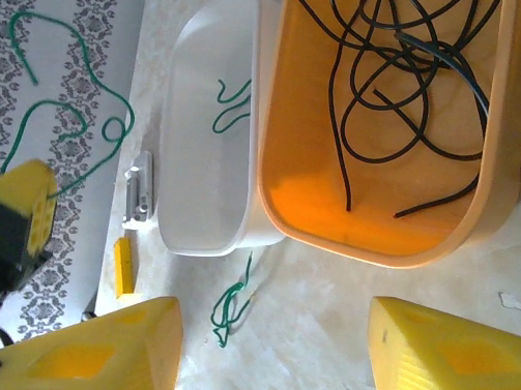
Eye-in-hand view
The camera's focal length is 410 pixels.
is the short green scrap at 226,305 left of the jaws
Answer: yep
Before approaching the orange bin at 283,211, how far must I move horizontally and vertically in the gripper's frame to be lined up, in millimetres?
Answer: right by 7 mm; down by 78 mm
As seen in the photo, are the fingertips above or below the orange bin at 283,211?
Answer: below
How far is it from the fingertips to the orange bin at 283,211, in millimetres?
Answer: 185 mm
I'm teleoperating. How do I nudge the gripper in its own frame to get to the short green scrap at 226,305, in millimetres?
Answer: left by 45 mm; down by 227 mm; forward by 231 mm
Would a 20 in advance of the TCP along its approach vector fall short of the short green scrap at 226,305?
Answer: nope
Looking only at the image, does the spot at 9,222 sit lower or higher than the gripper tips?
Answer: higher
